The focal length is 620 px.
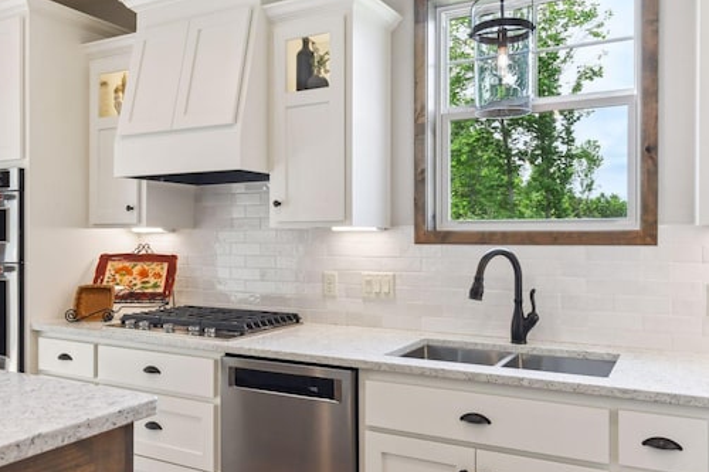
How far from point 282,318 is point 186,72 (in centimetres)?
122

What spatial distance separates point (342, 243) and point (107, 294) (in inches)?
49.2

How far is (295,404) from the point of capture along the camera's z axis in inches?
90.4

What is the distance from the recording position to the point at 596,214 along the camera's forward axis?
2527mm

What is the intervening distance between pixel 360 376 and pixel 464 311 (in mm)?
688

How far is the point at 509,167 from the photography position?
2730 mm

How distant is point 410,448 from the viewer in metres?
2.09

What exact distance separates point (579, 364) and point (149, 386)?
1.79m

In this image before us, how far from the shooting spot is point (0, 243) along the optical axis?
3.13 m

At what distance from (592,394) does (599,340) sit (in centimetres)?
65

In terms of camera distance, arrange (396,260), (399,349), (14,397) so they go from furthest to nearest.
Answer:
(396,260)
(399,349)
(14,397)

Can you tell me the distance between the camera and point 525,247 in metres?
2.57

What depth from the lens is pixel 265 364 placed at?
2368mm

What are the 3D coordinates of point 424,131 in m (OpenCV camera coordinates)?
(0.32, -0.48, 2.81)

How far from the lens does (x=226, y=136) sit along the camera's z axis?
2.69m

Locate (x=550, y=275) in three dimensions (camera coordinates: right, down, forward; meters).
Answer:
(0.82, 0.17, 2.52)

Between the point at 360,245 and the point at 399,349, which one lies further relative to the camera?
the point at 360,245

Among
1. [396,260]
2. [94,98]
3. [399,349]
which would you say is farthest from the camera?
[94,98]

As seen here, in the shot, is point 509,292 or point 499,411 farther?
point 509,292

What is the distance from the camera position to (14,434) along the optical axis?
3.46 ft

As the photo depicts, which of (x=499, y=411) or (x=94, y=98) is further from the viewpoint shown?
(x=94, y=98)

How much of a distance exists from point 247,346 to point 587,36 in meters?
1.91

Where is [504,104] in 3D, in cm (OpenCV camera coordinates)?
(53, -46, 215)
